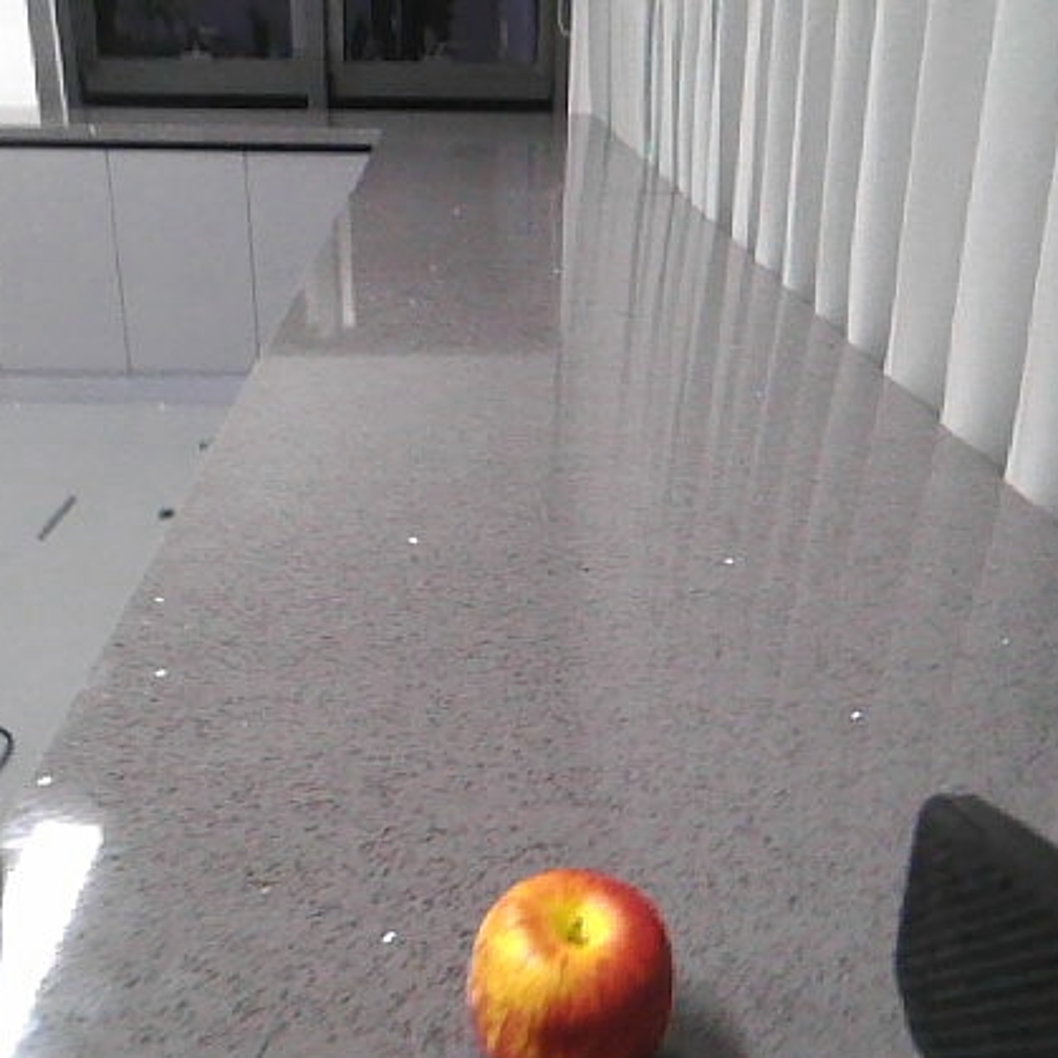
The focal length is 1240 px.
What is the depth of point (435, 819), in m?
0.59
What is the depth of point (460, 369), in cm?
129.6
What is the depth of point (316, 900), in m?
0.54
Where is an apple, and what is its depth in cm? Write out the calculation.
Location: (571, 973)
Endpoints: (468, 982), (670, 982)
Apparent size = 670 − 468 = 202 px
Physical size ≈ 6.9 cm
Distance from the camera = focal length × physical size ÷ apparent size = 1240 × 6.9 ÷ 202 = 42.4 cm
